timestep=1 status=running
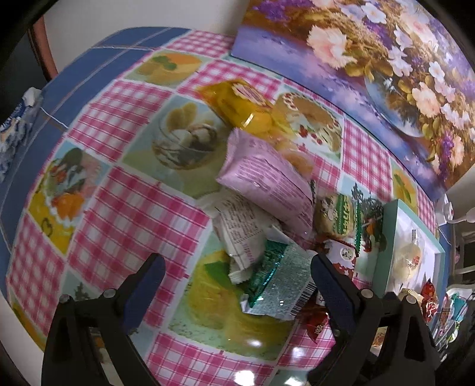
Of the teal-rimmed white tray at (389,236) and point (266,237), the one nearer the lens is point (266,237).
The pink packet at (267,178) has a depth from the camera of 12.3 cm.
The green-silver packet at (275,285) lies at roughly 12.2 cm from the camera.
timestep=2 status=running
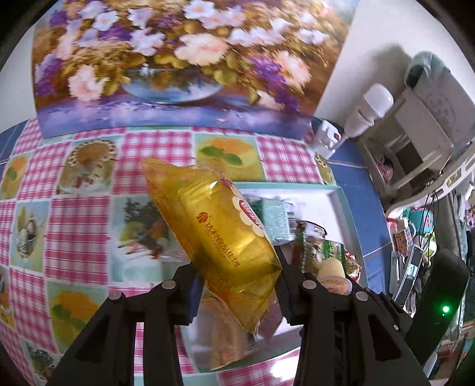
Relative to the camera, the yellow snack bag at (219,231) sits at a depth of 8.3 cm.
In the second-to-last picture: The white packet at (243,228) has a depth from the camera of 15.1 cm.
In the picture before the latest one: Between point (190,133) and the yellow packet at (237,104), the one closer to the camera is the yellow packet at (237,104).
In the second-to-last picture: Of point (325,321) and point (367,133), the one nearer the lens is point (325,321).
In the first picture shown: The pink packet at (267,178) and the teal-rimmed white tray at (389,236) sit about 20.2 cm from each other.
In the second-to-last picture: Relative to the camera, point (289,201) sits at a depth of 13.6 cm.
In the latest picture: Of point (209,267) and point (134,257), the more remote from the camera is point (134,257).
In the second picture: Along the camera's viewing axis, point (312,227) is 25.3 cm out.
